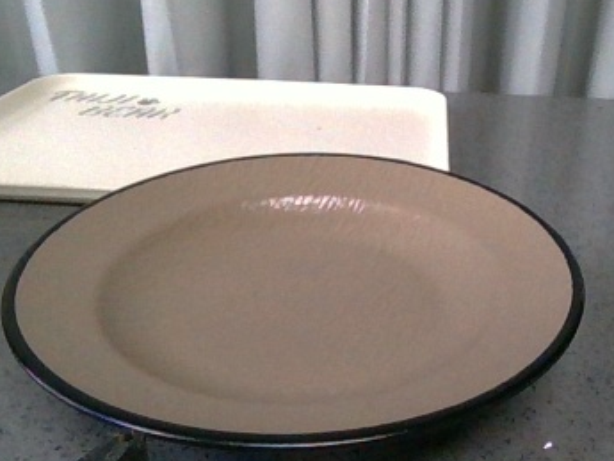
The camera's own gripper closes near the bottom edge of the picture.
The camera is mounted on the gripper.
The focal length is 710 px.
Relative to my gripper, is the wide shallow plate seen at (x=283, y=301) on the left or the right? left
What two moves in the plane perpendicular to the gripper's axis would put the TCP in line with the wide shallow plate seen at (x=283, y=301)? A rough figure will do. left: 5 centimetres; down: 10 centimetres
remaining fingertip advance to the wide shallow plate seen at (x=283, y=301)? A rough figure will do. 20 centimetres
